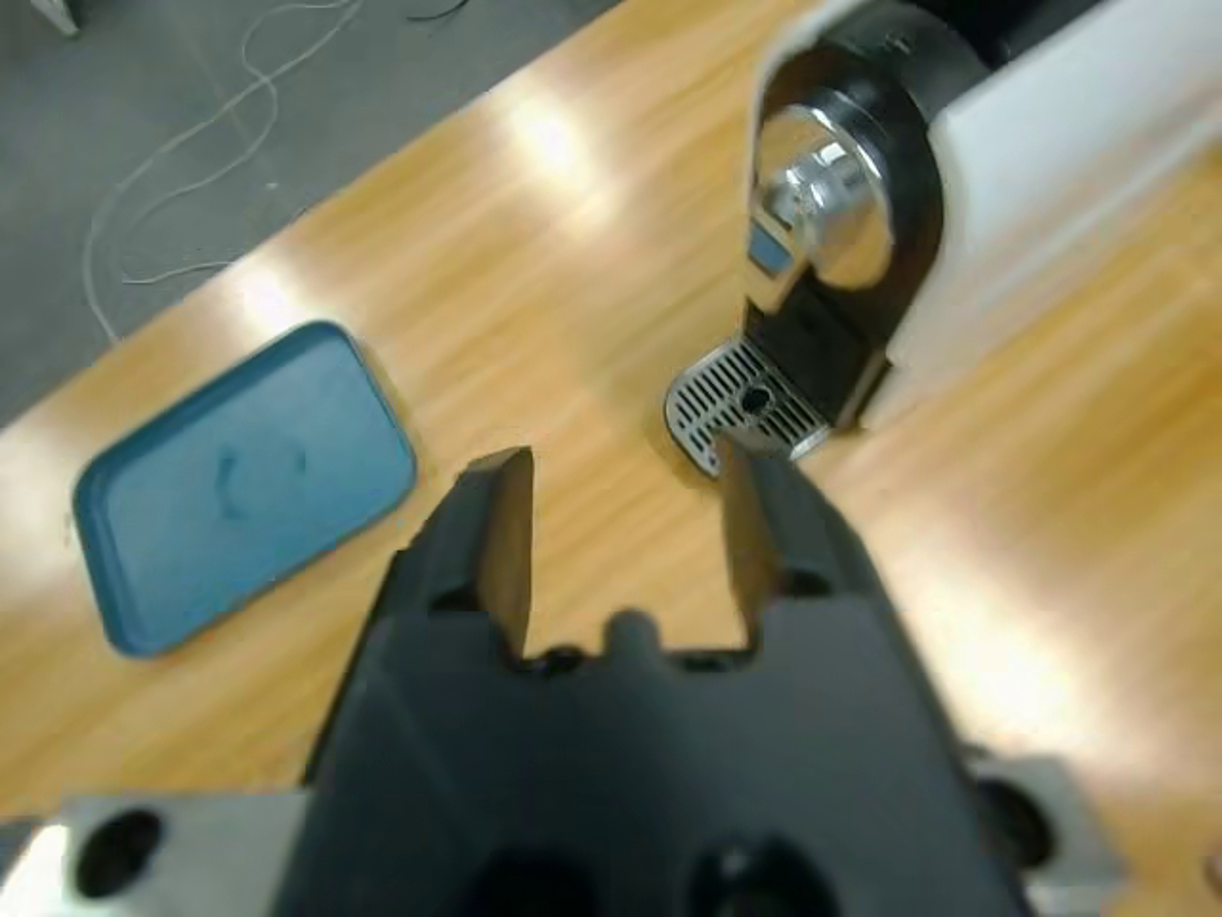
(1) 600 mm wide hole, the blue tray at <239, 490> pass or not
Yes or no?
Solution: Yes.
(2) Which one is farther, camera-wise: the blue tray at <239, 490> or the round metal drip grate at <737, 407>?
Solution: The blue tray.
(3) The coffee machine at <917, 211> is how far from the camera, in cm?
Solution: 17.6 cm.
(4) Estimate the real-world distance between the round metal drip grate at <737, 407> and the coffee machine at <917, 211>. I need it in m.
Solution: 0.168 m.
